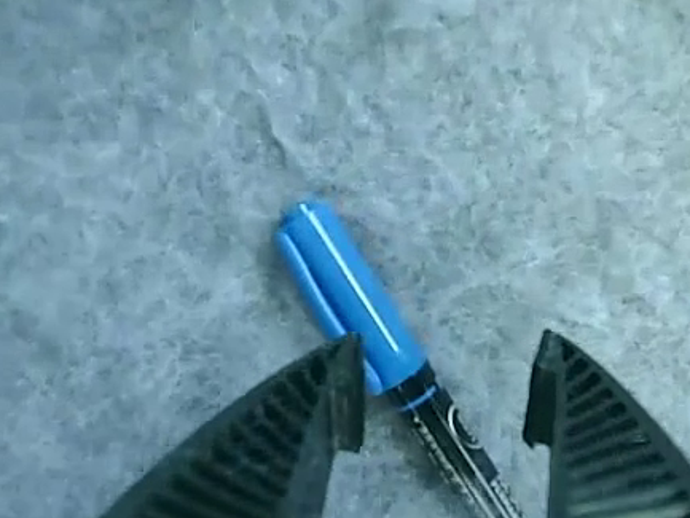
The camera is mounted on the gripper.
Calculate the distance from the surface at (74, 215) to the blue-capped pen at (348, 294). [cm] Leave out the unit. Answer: 5.6
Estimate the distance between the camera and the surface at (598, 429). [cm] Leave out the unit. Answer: 10.1
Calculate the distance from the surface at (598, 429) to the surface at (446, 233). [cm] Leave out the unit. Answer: 6.1
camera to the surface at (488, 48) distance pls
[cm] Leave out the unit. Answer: 15.3
